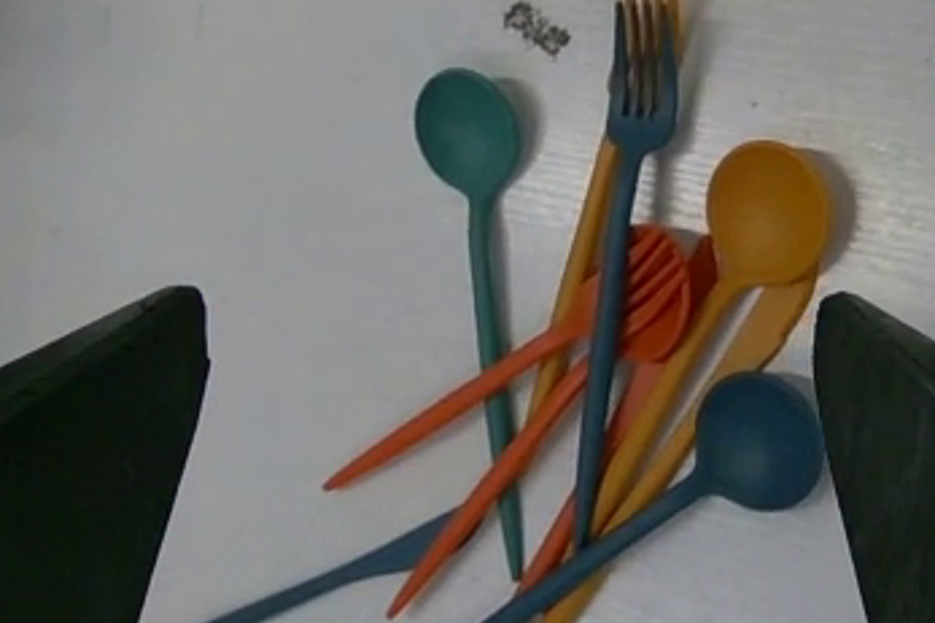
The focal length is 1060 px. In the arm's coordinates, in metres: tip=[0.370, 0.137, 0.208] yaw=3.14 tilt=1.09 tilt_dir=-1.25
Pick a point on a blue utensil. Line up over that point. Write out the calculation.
Blue utensil: pixel (758, 435)
Spot straight below the gripper: (869, 317)
Gap right in the picture ≈ -0.029 m
Gap up in the picture ≈ -0.033 m
Picture right, in the arm's axes = (cos(yaw), sin(yaw)) = (cos(3.14), sin(3.14)) = (-1.000, 0.002)
Picture up, in the arm's axes = (-sin(yaw), cos(yaw)) = (-0.002, -1.000)
Move = gap right × picture right + gap up × picture up = -0.029 × (-1.000, 0.002) + (-0.033) × (-0.002, -1.000) = (0.029, 0.033) m
Target = tip + move = (0.370, 0.137) + (0.029, 0.033) = (0.399, 0.170) m
Distance to move = √(0.029² + 0.033²) = 0.044 m
Lined up before the move (within 0.02 m)? 0.044 ≥ 0.02, so no
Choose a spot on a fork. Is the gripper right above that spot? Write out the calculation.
Fork: pixel (645, 49)
Spot straight below the gripper: (869, 317)
Gap right in the picture ≈ -0.066 m
Gap up in the picture ≈ 0.086 m
Picture right, in the arm's axes = (cos(yaw), sin(yaw)) = (cos(3.14), sin(3.14)) = (-1.000, 0.002)
Picture up, in the arm's axes = (-sin(yaw), cos(yaw)) = (-0.002, -1.000)
Move = gap right × picture right + gap up × picture up = -0.066 × (-1.000, 0.002) + 0.086 × (-0.002, -1.000) = (0.066, -0.086) m
Target = tip + move = (0.370, 0.137) + (0.066, -0.086) = (0.436, 0.051) m
Distance to move = √(0.066² + (-0.086)²) = 0.108 m
Lined up (within 0.02 m)? 0.108 ≥ 0.02, so no
